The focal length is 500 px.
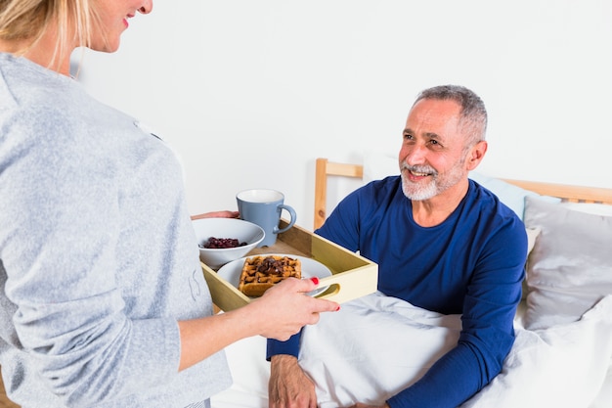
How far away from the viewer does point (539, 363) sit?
48.0 inches

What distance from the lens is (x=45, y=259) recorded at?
0.53 m

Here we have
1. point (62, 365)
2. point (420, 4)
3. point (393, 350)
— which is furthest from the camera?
point (420, 4)

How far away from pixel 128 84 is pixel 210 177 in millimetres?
608

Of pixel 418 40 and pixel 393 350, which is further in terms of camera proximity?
pixel 418 40

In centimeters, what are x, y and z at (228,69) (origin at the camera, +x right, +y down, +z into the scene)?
(-34, -59, 222)

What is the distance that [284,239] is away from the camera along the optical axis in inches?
47.7

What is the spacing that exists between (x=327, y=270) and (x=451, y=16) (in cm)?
127

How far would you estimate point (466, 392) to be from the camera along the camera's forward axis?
1.19 metres

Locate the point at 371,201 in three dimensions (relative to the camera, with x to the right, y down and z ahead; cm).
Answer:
(20, -1, 153)

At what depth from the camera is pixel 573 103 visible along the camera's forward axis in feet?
5.88

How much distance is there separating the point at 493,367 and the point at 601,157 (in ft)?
3.32

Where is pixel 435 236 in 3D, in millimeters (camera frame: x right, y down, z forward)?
(358, 89, 1394)

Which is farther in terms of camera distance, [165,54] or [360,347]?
[165,54]

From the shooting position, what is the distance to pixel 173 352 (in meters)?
0.65

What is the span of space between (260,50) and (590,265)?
1.49 meters

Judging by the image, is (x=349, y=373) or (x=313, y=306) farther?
(x=349, y=373)

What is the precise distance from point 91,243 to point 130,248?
101mm

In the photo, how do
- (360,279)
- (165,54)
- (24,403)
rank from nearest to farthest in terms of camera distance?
1. (24,403)
2. (360,279)
3. (165,54)

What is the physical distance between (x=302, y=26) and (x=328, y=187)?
675 mm

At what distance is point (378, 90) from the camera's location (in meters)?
2.02

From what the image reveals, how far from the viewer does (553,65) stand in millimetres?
1785

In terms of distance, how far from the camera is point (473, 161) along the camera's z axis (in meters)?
1.44
